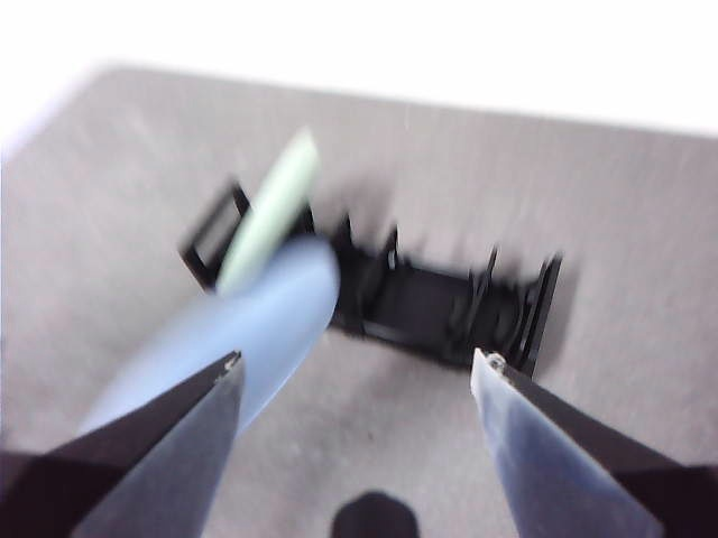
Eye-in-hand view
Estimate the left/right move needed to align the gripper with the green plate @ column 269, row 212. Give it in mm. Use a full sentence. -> With respect to the gripper tips, the lateral displacement of the green plate @ column 269, row 212 is 95 mm to the left.
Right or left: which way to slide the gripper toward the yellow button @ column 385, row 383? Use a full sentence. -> The camera can't see the yellow button from here.
